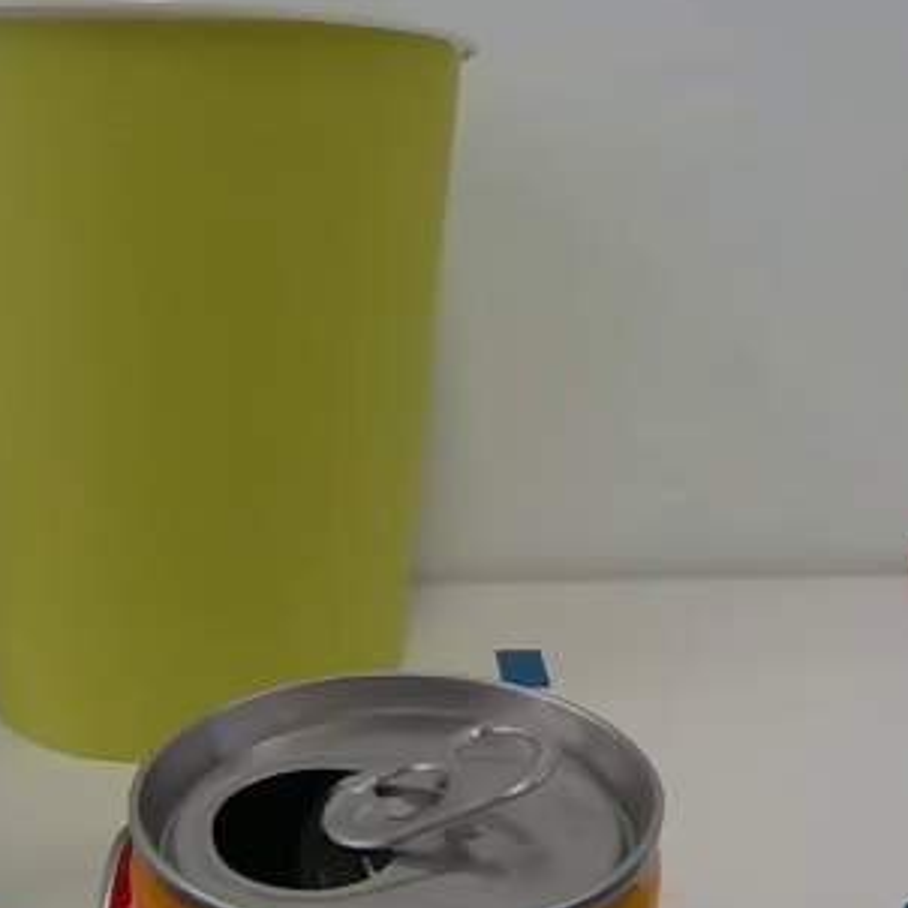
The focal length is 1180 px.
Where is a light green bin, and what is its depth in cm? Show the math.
Pixel: (154, 368)
Edges: (82, 755), (143, 9)
Span in the image = sqrt((143 - 82)**2 + (755 - 9)**2) = 748 px
Real span ~ 23.1 cm
Depth = focal length * real span / span in the image = 1180 * 23.1 / 748 = 36.4 cm
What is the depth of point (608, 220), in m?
0.52
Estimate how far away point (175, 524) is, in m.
0.36
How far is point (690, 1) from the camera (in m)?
0.49
